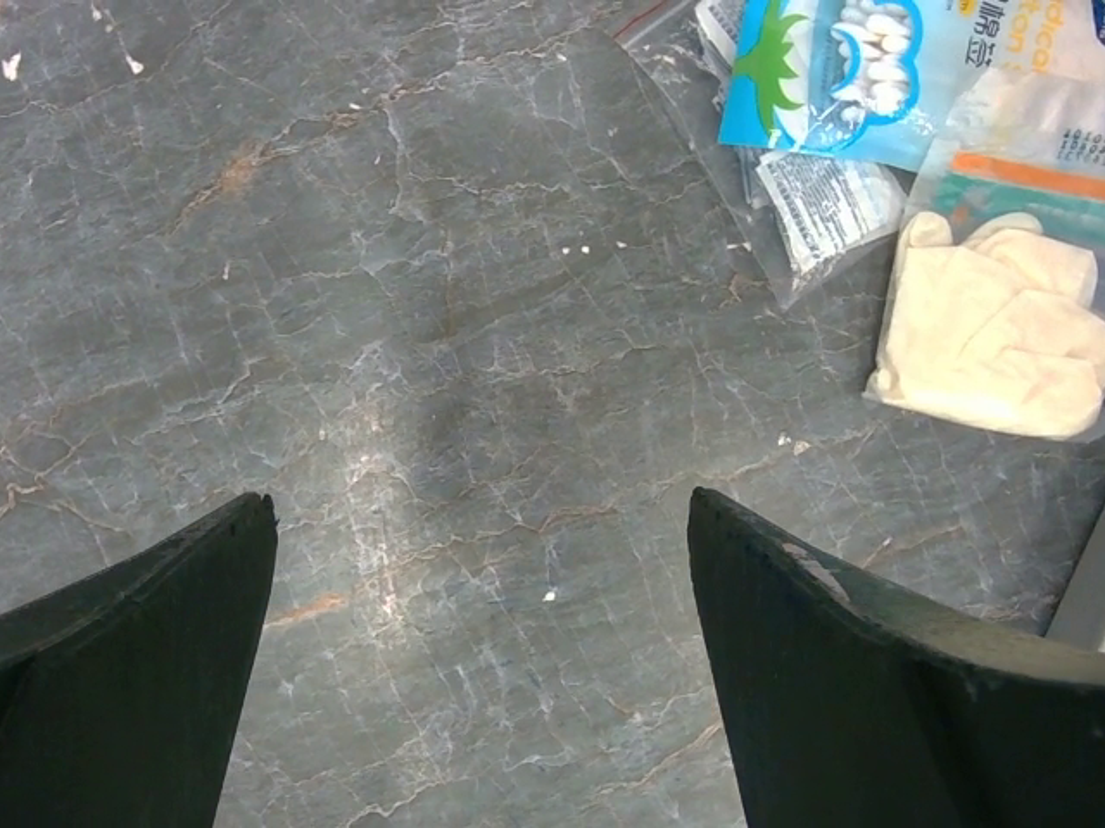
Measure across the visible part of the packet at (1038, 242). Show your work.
Actual size ≈ 12.6 cm
Opposite edges: (983, 426), (1087, 83)
Size in pixels = √((1087 - 983)² + (426 - 83)²) = 358 px
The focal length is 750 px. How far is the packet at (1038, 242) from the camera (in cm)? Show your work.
Distance = focal length · actual size / size in pixels = 750 · 12.6 / 358 = 26.4 cm
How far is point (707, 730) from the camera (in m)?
0.288
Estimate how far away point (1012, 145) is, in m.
0.260
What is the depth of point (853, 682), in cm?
8.1
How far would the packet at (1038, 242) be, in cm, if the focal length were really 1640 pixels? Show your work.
Distance = focal length · actual size / size in pixels = 1640 · 12.6 / 358 = 57.7 cm
